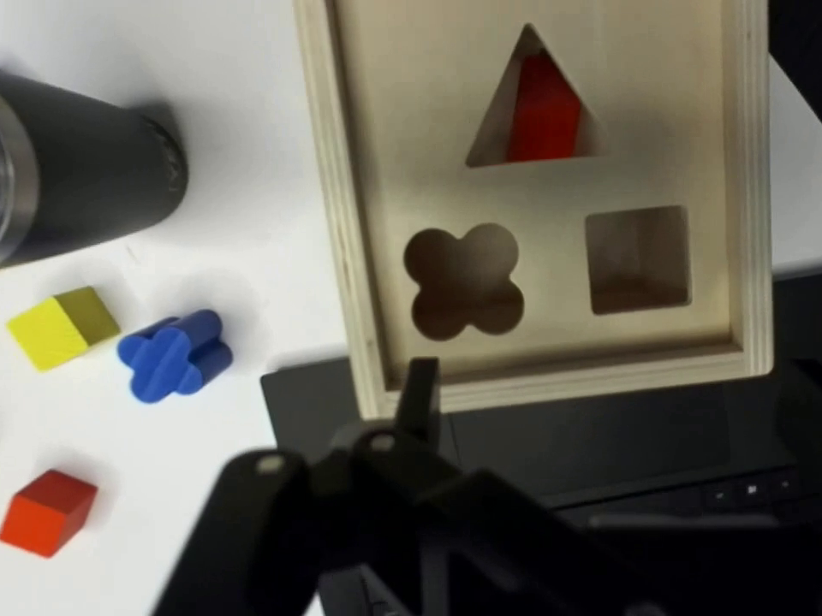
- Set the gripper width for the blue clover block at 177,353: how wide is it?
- 0.044 m.
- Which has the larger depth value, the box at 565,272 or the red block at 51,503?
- The red block.
